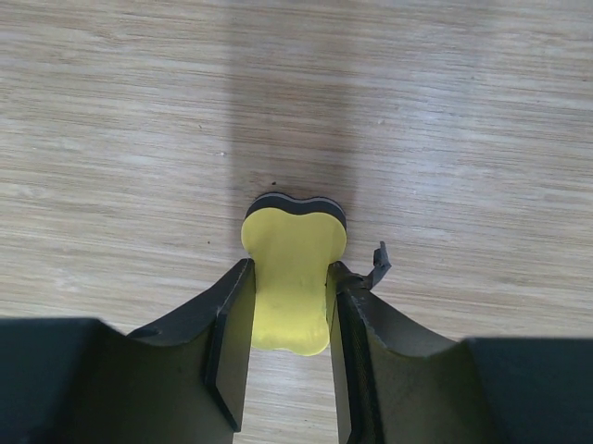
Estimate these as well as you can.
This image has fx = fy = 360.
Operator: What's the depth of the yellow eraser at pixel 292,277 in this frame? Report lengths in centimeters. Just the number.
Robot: 14
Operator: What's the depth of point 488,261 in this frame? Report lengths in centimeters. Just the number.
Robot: 15
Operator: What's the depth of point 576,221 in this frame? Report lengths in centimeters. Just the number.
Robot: 14
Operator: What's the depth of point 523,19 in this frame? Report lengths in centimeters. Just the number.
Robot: 11
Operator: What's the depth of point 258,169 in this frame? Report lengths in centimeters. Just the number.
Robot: 14
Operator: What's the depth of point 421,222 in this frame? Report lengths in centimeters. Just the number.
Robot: 15
